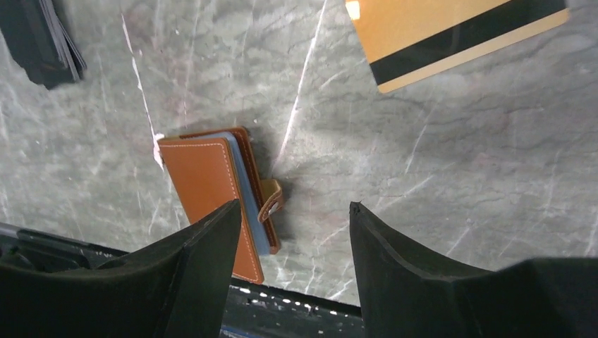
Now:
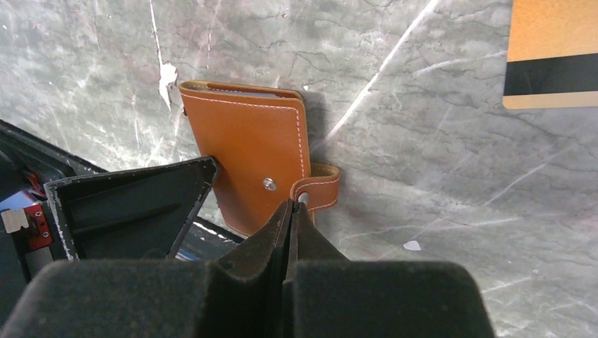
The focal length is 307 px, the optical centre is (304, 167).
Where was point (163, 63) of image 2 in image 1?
[154, 134]
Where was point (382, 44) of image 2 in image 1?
[294, 76]
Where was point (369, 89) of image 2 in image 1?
[296, 108]
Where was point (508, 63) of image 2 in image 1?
[370, 64]
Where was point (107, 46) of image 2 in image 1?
[113, 133]
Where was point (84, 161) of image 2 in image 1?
[96, 246]
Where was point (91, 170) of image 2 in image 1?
[102, 253]
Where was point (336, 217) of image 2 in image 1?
[307, 226]
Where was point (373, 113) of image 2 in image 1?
[304, 125]
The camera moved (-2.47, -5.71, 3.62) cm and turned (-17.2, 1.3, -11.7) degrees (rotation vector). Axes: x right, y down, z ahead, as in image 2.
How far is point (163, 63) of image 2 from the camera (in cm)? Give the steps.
Match in image 1: (154, 134)
Lens distortion: small
With the camera's turn undone = (154, 134) rotated by (17.2, -1.3, 11.7) degrees = (151, -1)
Shift in y = -1 − 63 = -64 px
Pixels from centre = -1 − 167 = -168 px
Depth = (focal length × move down − pixels from centre × move ahead) / shift = (307 × (-5.71) − (-168) × 3.62) / (-64) = (-1752.97 − (-608.16)) / (-64) = -1144.81 / (-64) = 17.9 cm
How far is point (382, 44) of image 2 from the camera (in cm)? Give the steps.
Match in image 1: (294, 76)
Lens distortion: small
With the camera's turn undone = (294, 76) rotated by (17.2, -1.3, 11.7) degrees = (317, -38)
Shift in y = -38 − 44 = -82 px
Pixels from centre = -38 − 167 = -205 px
Depth = (focal length × move down − pixels from centre × move ahead) / shift = (307 × (-5.71) − (-205) × 3.62) / (-82) = (-1752.97 − (-742.1)) / (-82) = -1010.87 / (-82) = 12.3 cm
